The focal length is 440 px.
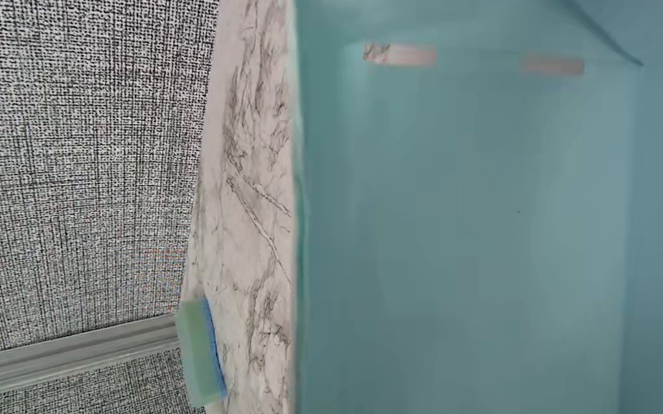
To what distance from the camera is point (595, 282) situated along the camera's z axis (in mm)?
127

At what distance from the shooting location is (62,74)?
16.20 inches

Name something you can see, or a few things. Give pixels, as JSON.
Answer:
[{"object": "box", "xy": [490, 273]}]

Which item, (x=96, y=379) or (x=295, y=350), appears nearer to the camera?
(x=295, y=350)

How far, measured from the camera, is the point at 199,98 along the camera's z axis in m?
0.49

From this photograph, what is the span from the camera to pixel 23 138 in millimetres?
429

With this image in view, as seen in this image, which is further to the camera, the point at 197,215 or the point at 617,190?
the point at 197,215

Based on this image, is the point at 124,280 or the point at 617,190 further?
the point at 124,280

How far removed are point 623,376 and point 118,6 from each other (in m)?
0.45

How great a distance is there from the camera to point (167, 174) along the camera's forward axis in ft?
1.78

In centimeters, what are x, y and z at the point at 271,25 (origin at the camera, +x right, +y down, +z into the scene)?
(-4.5, -12.5, 31.7)

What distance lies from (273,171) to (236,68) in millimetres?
104

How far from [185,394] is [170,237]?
0.789ft

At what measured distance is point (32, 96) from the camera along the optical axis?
0.41 metres

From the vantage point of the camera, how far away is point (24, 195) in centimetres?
46.8

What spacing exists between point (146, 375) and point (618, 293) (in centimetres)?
69.4

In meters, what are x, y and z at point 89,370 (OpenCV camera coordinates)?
(-0.376, 0.238, 0.642)

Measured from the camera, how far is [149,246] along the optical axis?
23.91 inches
